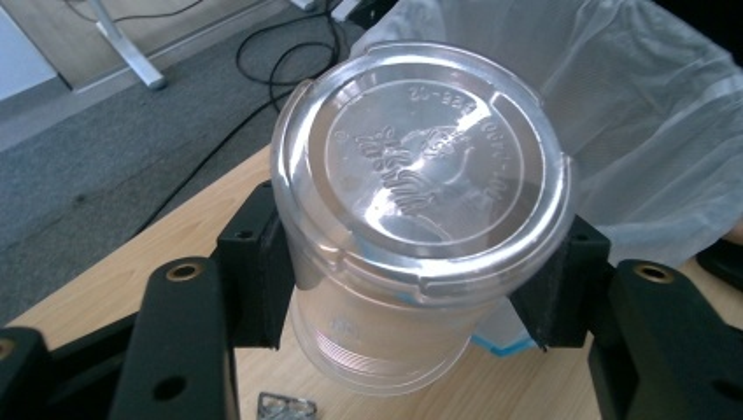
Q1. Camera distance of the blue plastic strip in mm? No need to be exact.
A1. 295 millimeters

